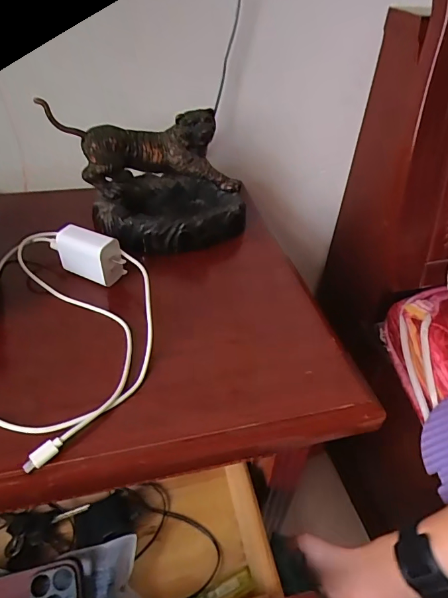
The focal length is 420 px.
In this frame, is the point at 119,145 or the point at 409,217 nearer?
the point at 119,145

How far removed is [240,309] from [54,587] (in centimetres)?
30.3

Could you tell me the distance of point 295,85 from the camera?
2.225ft

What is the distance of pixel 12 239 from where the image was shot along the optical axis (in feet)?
1.926

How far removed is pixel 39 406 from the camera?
0.314 metres

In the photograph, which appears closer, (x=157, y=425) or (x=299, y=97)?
(x=157, y=425)

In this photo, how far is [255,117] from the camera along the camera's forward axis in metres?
0.697

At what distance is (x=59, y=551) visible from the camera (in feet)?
1.433

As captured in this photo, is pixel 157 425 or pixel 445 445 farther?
pixel 445 445

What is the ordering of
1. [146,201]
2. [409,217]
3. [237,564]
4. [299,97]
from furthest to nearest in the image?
[299,97] > [409,217] > [146,201] > [237,564]

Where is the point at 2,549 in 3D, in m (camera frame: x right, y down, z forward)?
(-0.225, 0.256, 0.432)

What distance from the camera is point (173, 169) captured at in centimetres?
50.2

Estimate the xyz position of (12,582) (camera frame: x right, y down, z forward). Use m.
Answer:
(-0.191, 0.255, 0.381)

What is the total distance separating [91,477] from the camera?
284mm

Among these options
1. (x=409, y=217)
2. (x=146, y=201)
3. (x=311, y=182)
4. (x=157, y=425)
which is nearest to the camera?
(x=157, y=425)

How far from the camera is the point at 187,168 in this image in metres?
0.497

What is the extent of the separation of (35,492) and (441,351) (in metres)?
0.482

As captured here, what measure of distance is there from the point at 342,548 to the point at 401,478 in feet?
0.943

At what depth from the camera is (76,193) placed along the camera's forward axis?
574 millimetres

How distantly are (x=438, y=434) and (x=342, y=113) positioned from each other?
60.8 cm

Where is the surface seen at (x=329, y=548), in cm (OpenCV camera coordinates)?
(10.4, 24.6, 41.8)

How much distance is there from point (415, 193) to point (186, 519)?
52.1 cm

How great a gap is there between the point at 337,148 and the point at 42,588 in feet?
2.982
